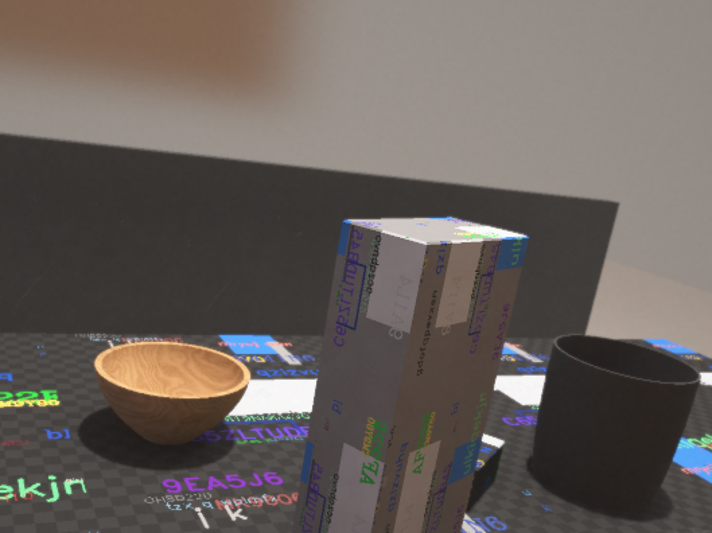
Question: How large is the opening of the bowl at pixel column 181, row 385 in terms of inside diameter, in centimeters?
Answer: 8.9 centimeters

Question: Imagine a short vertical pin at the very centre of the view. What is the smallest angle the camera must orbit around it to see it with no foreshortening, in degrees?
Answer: 11°

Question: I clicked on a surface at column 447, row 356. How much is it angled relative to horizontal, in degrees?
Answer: 90°

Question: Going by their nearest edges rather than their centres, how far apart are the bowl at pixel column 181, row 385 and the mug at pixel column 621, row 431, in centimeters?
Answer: 19.4 centimeters

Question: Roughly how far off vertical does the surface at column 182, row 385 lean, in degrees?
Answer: 37°

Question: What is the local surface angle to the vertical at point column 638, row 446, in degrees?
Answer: 3°

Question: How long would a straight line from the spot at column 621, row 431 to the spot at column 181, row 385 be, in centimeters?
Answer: 28.2 centimeters

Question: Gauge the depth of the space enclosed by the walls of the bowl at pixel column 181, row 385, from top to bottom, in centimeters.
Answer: 4.1 centimeters

